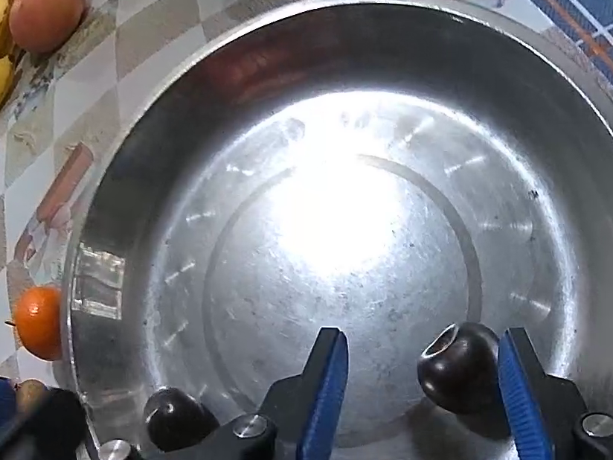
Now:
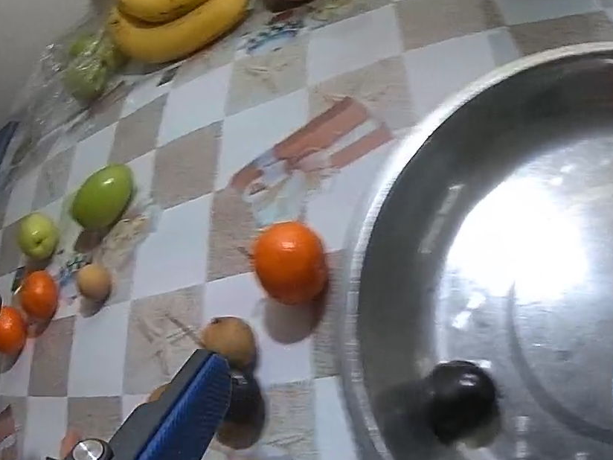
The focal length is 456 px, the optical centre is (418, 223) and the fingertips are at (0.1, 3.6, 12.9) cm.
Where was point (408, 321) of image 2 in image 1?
[130, 356]
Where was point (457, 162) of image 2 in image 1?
[147, 184]
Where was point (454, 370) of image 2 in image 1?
[158, 399]
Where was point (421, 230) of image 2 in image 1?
[126, 263]
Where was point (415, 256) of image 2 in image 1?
[125, 290]
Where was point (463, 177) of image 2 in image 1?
[156, 197]
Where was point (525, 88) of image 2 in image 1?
[196, 88]
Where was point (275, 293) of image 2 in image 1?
[39, 354]
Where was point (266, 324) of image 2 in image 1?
[56, 380]
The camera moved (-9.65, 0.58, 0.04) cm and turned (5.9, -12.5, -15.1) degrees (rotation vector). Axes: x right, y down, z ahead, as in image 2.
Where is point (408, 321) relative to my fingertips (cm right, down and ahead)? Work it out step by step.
Same point in image 1: (130, 356)
Lens distortion: too large to triangulate
Estimated depth: about 18.1 cm
Right of the camera = (x - centre x) * depth / focal length = (408 - 418) * 18.1 / 456 = -0.4 cm
Down from the camera = (y - centre y) * depth / focal length = (321 - 223) * 18.1 / 456 = 3.9 cm
From the fingertips = (right, down, depth) - fingertips = (-0.4, 3.9, 18.1) - (0.1, 3.6, 12.9) = (-0.5, 0.3, 5.2) cm
Would the fingertips close on that exact spot? no
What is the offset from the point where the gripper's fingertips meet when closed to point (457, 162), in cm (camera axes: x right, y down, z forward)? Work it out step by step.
Same point in image 1: (147, 184)
Lens distortion: too large to triangulate
Estimated depth: about 20.4 cm
Right of the camera = (x - centre x) * depth / focal length = (457 - 418) * 20.4 / 456 = 1.7 cm
Down from the camera = (y - centre y) * depth / focal length = (162 - 223) * 20.4 / 456 = -2.7 cm
From the fingertips = (right, down, depth) - fingertips = (1.7, -2.7, 20.4) - (0.1, 3.6, 12.9) = (1.6, -6.3, 7.5) cm
Would the fingertips close on that exact spot? no
